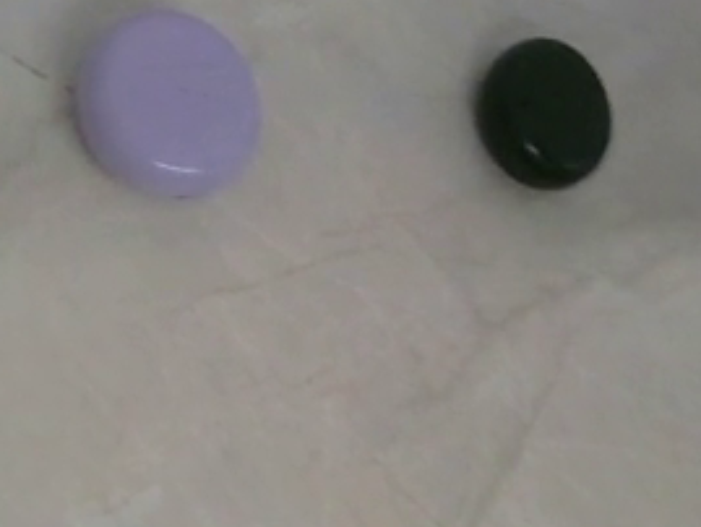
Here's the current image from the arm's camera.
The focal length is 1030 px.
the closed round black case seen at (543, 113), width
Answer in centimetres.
4.8 centimetres
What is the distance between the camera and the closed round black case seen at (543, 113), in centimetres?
32.5 centimetres
